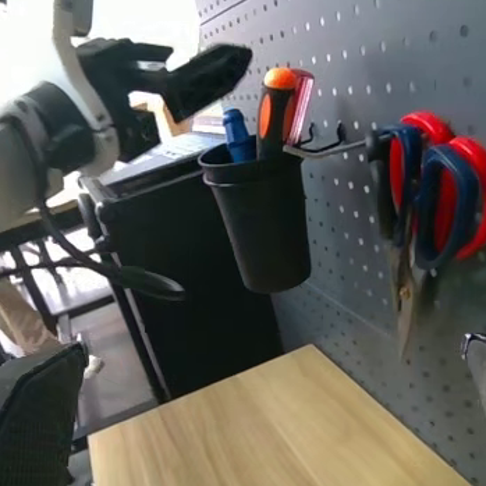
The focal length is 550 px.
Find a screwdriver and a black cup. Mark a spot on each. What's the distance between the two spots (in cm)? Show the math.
Screwdriver: pixel (279, 87), depth ≈ 37.6 cm
Black cup: pixel (259, 192), depth ≈ 40.3 cm
Gap across the image ≈ 6.9 cm
Depth gap = 40.3 − 37.6 = 2.7 cm
Straight-line distance = √(gap across the image² + depth gap²) = √(6.9² + 2.7²) = 7.4 cm
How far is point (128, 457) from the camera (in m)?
0.57
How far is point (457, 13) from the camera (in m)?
0.26
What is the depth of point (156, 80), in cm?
31.7
